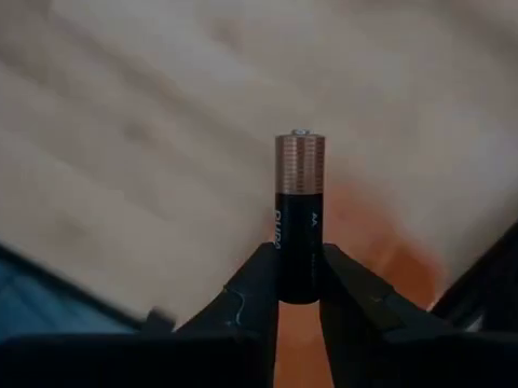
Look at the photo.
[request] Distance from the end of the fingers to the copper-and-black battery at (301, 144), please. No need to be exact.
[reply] About 4 cm
